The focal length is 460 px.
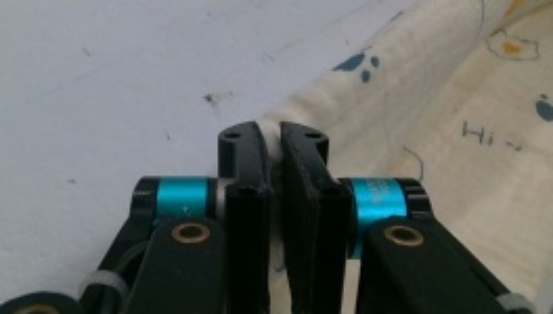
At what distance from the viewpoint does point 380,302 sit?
0.069 metres

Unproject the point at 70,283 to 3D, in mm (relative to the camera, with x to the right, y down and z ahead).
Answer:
(-61, 37, 129)

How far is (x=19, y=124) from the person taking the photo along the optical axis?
6.16 inches

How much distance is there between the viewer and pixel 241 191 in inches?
3.10

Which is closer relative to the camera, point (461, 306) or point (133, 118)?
point (461, 306)

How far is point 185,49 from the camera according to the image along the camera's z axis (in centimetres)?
20.3

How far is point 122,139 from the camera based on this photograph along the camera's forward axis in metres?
0.164

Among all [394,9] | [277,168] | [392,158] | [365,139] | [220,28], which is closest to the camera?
[277,168]

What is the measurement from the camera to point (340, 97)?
0.439 feet

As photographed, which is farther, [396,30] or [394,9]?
[394,9]

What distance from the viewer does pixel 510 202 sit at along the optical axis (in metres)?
0.184

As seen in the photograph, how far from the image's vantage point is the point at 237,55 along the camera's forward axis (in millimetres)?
209

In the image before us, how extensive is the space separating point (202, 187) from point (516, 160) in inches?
6.32

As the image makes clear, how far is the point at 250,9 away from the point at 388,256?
191 mm

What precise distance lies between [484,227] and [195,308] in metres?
0.146

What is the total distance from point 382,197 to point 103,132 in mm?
118

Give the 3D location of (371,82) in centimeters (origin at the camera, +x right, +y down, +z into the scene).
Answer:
(3.0, -2.4, 14.7)
